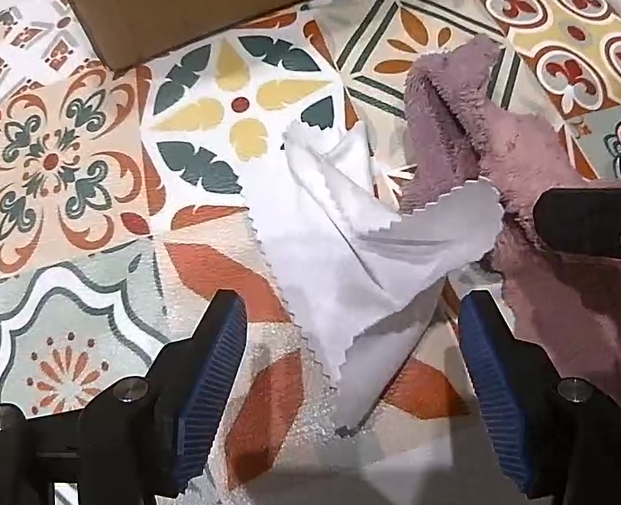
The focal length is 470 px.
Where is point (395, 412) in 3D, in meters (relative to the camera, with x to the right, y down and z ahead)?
(0.026, 0.053, 0.146)

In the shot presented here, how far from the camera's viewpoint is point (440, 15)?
20.6cm

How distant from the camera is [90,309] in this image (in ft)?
0.530

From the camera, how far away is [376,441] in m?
0.143

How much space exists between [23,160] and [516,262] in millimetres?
211

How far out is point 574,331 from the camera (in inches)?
5.77

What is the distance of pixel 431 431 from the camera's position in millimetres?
143

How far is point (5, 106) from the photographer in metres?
0.197

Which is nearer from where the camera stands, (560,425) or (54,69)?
(560,425)

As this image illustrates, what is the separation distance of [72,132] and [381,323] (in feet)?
0.516

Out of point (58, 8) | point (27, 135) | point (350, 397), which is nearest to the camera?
point (350, 397)

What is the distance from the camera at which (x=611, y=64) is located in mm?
193

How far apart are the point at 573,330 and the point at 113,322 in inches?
6.43

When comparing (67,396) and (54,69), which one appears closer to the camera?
(67,396)

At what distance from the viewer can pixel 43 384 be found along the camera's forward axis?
0.152 m

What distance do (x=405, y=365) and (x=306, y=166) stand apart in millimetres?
77

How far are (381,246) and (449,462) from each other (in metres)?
0.076

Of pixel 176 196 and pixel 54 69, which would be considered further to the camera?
pixel 54 69

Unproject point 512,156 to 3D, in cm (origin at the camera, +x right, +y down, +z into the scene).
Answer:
(6.3, -2.9, 13.5)

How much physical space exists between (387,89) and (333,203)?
65 mm

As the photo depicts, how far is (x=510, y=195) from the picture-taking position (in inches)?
5.20

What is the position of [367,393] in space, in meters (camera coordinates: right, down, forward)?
(0.016, 0.042, 0.136)

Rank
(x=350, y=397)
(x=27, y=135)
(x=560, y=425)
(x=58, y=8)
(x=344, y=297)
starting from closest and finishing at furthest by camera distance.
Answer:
(x=560, y=425)
(x=350, y=397)
(x=344, y=297)
(x=27, y=135)
(x=58, y=8)
